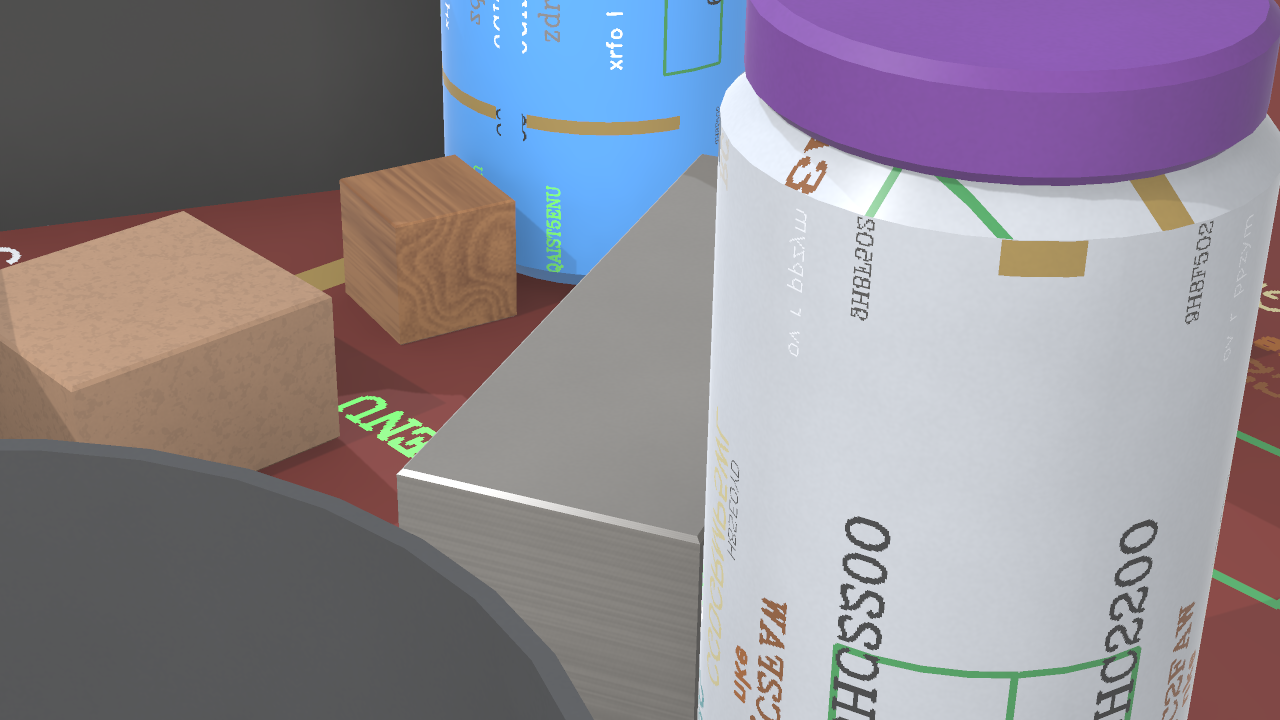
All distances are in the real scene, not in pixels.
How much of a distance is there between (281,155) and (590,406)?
0.756ft

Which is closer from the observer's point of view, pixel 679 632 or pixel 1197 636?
pixel 1197 636

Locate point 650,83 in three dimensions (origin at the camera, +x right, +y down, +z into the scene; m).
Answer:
(0.003, -0.066, 0.517)

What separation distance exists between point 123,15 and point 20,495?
0.29m

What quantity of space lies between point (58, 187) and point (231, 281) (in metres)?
0.13

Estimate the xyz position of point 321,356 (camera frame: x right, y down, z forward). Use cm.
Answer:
(-6.9, -0.1, 46.6)

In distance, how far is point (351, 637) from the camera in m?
0.28

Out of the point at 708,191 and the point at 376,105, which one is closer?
the point at 708,191

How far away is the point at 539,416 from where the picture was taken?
380 millimetres

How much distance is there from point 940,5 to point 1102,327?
46mm

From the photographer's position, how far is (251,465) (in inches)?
18.26

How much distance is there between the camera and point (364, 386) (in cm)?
50.0

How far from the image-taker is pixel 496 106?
0.53m

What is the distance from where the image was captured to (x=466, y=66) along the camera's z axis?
53.1 centimetres

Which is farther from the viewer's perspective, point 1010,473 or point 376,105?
point 376,105

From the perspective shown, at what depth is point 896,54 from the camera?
0.862 feet

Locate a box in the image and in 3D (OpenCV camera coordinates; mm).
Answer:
(167, 348), at (-96, -2, 439)

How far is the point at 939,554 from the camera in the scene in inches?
11.28
